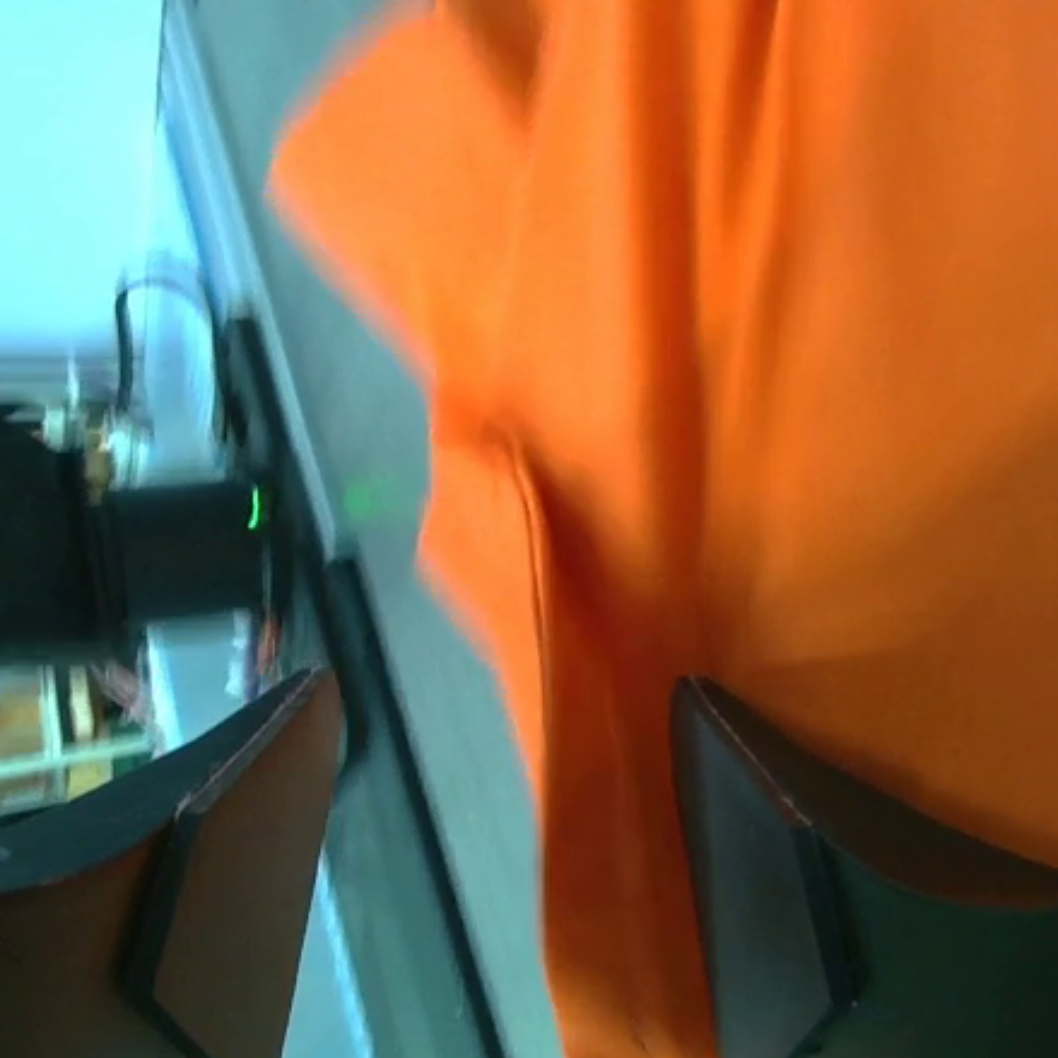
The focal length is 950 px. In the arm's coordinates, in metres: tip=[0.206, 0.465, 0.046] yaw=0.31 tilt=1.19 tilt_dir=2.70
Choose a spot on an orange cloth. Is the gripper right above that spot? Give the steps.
Orange cloth: pixel (842, 336)
Going straight down, the gripper lands at: (570, 679)
Gap right in the image ≈ 0.042 m
Gap up in the image ≈ 0.054 m
Image right, in the arm's axes = (cos(yaw), sin(yaw)) = (cos(0.31), sin(0.31)) = (0.952, 0.305)
Image up, in the arm's axes = (-sin(yaw), cos(yaw)) = (-0.305, 0.952)
Move = gap right × image right + gap up × image up = 0.042 × (0.952, 0.305) + 0.054 × (-0.305, 0.952) = (0.024, 0.064) m
Goal = tip + move = (0.206, 0.465) + (0.024, 0.064) = (0.230, 0.529) m
Distance to move = √(0.024² + 0.064²) = 0.068 m
Lined up (within 0.02 m)? 0.068 ≥ 0.02, so no
